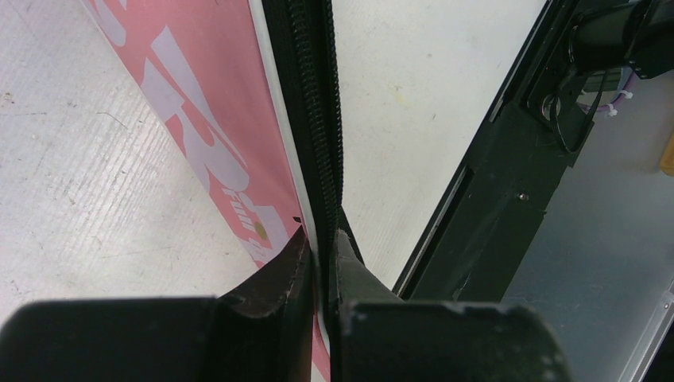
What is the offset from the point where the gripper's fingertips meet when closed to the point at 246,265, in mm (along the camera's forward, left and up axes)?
(148, 71, -43)

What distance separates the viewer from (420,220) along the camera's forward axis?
0.36m

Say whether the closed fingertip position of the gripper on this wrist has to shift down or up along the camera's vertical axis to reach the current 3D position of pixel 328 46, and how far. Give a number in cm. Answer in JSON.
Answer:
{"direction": "up", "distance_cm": 5.5}

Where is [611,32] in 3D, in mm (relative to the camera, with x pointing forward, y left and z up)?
(347, -282, 166)

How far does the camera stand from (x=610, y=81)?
423 mm

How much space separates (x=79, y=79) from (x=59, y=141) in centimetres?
4.4

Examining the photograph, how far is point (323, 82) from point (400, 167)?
255mm

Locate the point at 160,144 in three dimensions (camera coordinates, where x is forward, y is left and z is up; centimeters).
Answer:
(25.3, 12.9, 3.8)

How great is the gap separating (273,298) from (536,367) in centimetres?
5.6

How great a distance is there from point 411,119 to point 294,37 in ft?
0.88

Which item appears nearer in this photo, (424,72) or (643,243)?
(424,72)

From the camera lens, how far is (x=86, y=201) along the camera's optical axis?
24.3cm

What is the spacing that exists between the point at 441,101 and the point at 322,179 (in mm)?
280

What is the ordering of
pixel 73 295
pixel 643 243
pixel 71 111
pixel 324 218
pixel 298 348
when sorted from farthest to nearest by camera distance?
pixel 643 243
pixel 73 295
pixel 71 111
pixel 324 218
pixel 298 348

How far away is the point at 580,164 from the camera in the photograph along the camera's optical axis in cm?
43.9

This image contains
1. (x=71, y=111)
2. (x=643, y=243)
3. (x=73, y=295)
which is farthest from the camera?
(x=643, y=243)

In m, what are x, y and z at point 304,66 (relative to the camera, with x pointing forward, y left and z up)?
(0.084, 0.007, 0.031)

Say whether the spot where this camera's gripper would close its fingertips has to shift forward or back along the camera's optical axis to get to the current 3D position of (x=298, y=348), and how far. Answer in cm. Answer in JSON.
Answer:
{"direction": "back", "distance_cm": 7.0}

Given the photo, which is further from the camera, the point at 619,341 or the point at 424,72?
the point at 619,341

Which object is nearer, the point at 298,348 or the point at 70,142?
the point at 298,348

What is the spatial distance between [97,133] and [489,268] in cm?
41.3

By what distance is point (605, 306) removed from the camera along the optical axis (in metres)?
0.53

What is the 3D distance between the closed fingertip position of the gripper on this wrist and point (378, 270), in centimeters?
21.7

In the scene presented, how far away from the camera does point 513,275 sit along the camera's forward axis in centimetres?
43.1

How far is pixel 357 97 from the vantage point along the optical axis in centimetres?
30.6

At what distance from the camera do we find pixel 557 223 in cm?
44.4

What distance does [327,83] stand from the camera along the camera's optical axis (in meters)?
0.09
